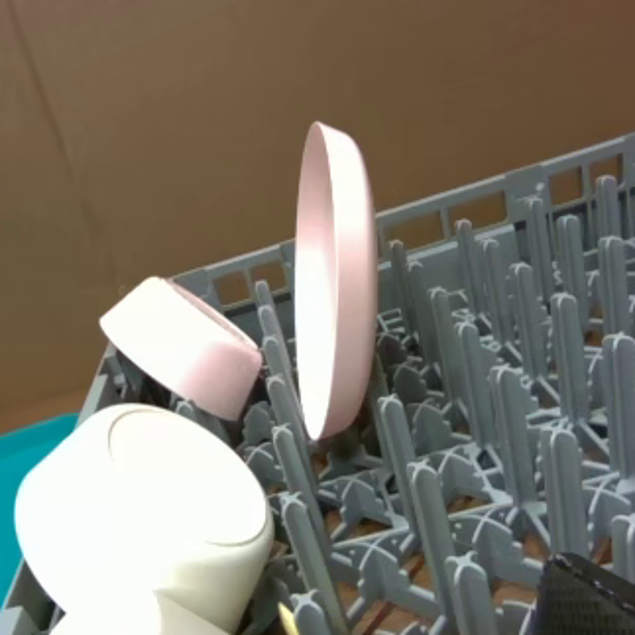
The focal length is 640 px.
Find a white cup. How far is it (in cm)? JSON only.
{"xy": [142, 512], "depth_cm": 25.2}
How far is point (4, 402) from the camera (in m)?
0.684
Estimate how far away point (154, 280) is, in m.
0.436
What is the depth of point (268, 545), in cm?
28.2
